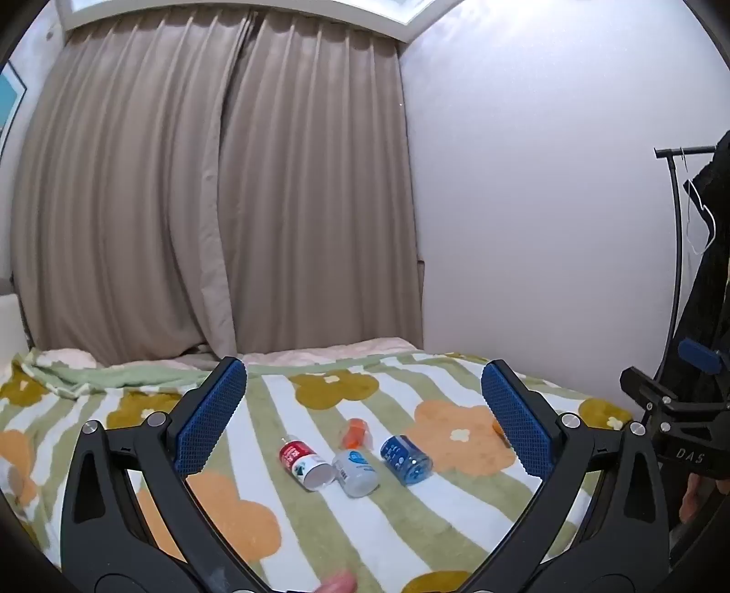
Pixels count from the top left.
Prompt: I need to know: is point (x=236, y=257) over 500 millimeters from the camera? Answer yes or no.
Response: Yes.

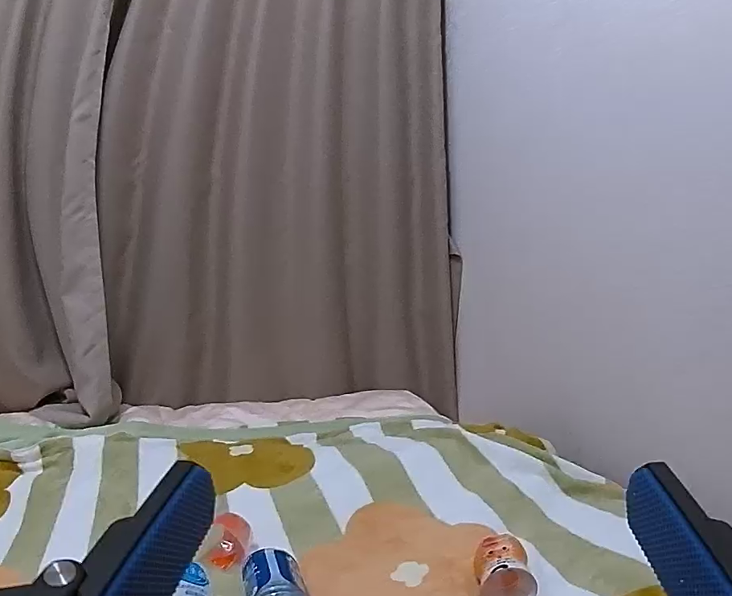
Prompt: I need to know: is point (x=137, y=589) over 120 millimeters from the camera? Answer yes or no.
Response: No.

